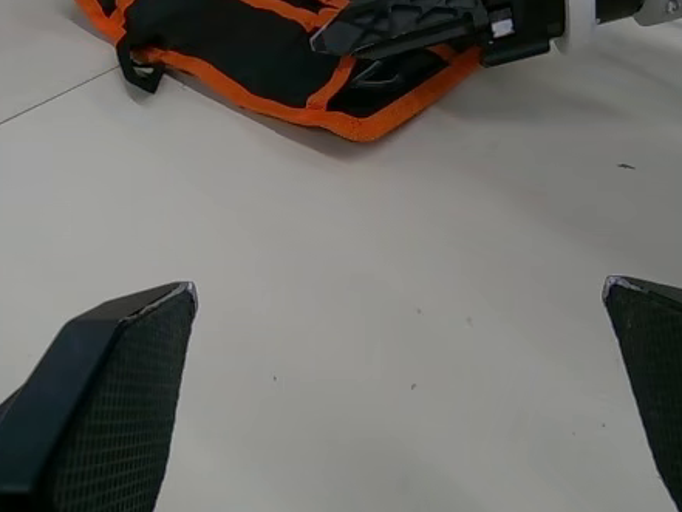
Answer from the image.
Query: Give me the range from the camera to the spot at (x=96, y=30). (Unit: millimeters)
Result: approximately 342mm
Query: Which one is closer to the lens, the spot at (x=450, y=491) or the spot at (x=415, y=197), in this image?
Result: the spot at (x=450, y=491)
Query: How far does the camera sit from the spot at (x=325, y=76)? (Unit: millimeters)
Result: approximately 279mm
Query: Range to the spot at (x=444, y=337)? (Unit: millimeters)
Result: approximately 211mm
